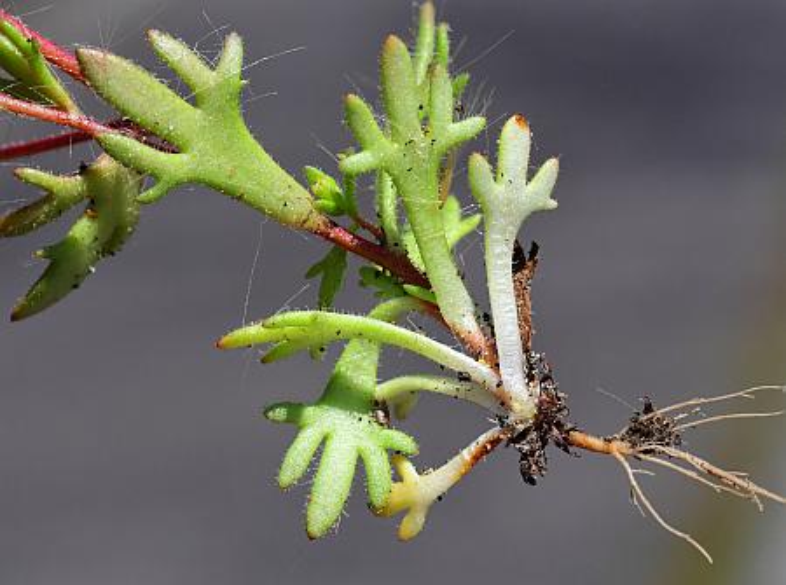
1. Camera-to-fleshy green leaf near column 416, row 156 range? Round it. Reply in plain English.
Estimated at 7 cm.
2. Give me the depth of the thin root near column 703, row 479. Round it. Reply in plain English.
That's 7 cm.
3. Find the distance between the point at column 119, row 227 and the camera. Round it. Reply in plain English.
It's about 7 cm away.
